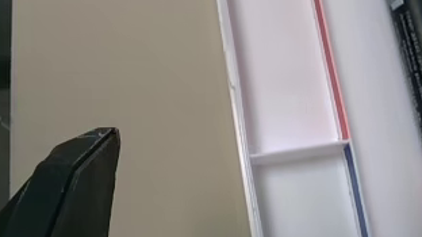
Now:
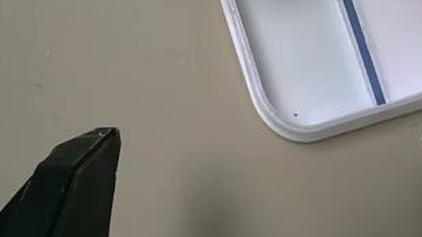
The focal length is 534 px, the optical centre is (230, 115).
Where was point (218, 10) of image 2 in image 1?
[241, 193]
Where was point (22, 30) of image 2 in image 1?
hidden
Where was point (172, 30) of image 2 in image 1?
[197, 205]
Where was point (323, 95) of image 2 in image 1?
out of view
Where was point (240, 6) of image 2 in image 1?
[261, 195]
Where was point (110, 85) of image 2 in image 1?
out of view
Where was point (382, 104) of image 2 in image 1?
out of view
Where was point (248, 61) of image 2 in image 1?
out of view
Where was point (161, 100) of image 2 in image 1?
out of view
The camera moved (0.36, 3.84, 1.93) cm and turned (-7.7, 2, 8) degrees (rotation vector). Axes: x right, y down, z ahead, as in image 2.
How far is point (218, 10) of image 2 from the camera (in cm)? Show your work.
In image 1: (241, 193)
Lens distortion: small
With the camera's turn undone = (241, 193) rotated by (7.7, -2, -8) degrees = (228, 120)
Disparity in y = 120 - 10 = 110 px
Pixels from centre = 120 - 115 = 5 px
Depth = (focal length * move down - pixels from centre * move ahead) / disparity = (534 * 3.84 - 5 * 1.93) / 110 = (2050.56 - 9.65) / 110 = 2040.91 / 110 = 18.6 cm
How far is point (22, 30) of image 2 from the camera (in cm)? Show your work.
In image 1: hidden, so can't triangulate
Depth by eye ≈ 18.8 cm
